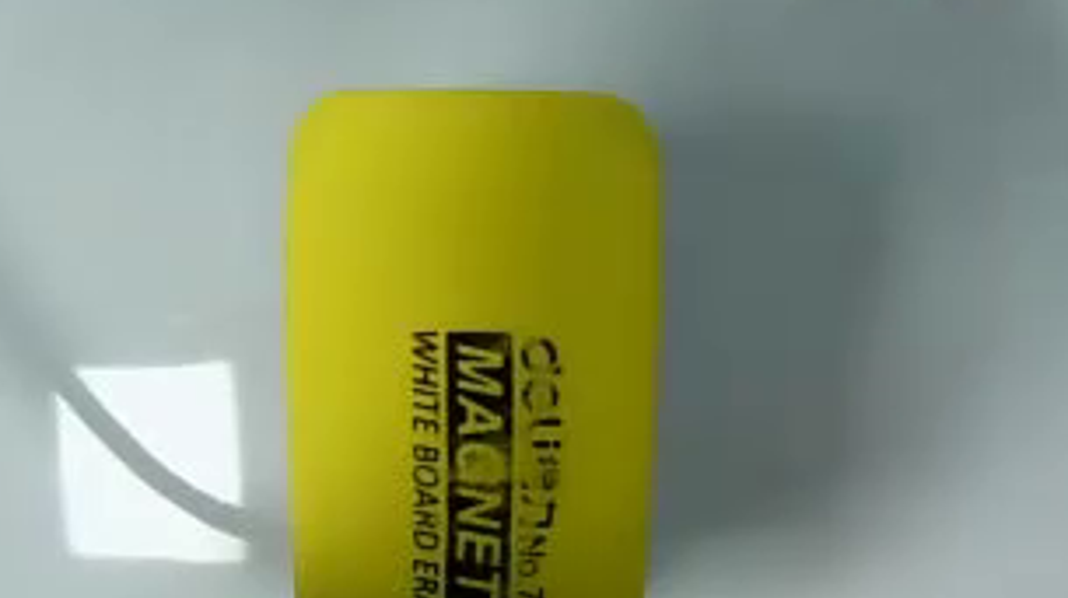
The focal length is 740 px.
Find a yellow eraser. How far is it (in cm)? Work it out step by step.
Pixel: (474, 225)
Edges: (292, 458), (649, 458)
Size in pixels = 649 - 292 = 357 px
Actual size ~ 4.3 cm
Depth = focal length * actual size / size in pixels = 740 * 4.3 / 357 = 8.9 cm
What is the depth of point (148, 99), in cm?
14.7
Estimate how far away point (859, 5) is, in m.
0.158
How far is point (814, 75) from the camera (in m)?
0.157
